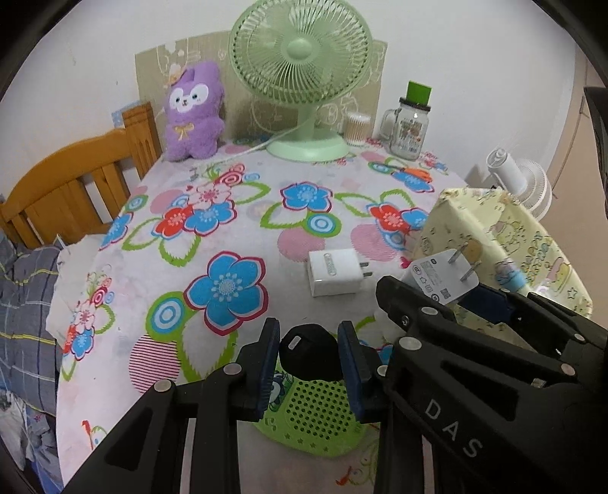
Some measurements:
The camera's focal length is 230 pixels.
Query: Tell me the distance between point 393,153 and point 240,191. [cm] Just the number.
Result: 35.4
Query: Not the pixel distance, the real one: how far is point 303,386 from point 284,437 (cm)? Just the number.
Result: 4.2
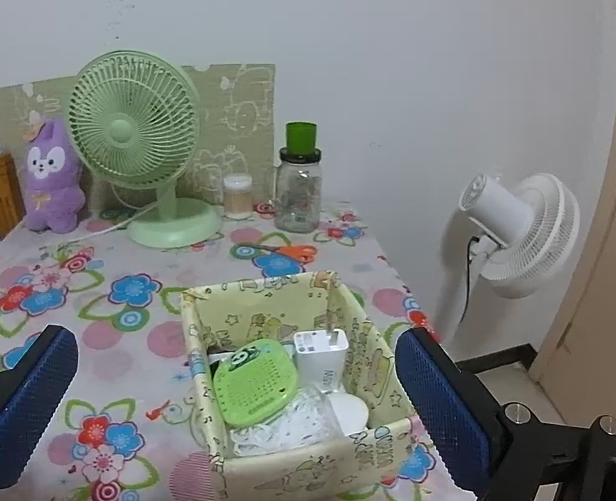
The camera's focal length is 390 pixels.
Query: Tell me the distance between point 17,491 and point 302,399. [cm] Just the number.
Result: 26.9
Query: Not the pixel distance, the real one: how far is point 398,40 from point 151,317 (cm)? Just the number.
Result: 67.6
